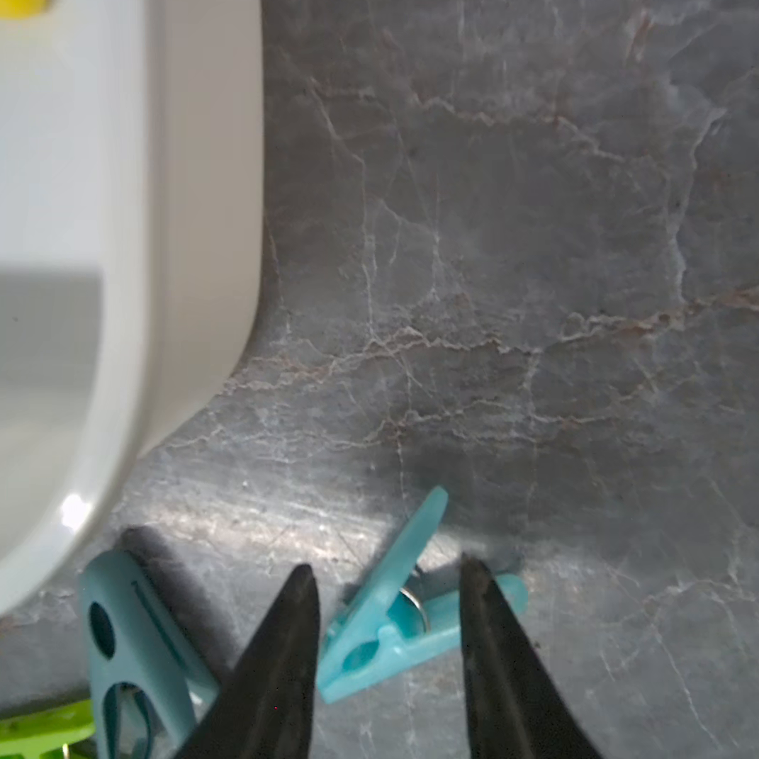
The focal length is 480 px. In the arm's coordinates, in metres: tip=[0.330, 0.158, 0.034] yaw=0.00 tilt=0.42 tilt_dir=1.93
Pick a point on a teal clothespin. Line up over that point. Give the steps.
Teal clothespin: at (396, 618)
Where the gripper would land: (397, 531)
Offset right in the image ≈ 0.001 m
Offset up in the image ≈ -0.018 m
Image right, in the arm's axes = (cos(yaw), sin(yaw)) = (cos(0.00), sin(0.00)) = (1.000, 0.000)
Image up, in the arm's axes = (-sin(yaw), cos(yaw)) = (0.000, 1.000)
Move = offset right × image right + offset up × image up = 0.001 × (1.000, 0.000) + (-0.018) × (0.000, 1.000) = (0.001, -0.018) m
Target = tip + move = (0.330, 0.158) + (0.001, -0.018) = (0.331, 0.140) m
Distance to move = √(0.001² + (-0.018)²) = 0.018 m
Lined up before moving (within 0.02 m)? 0.018 < 0.02, so yes
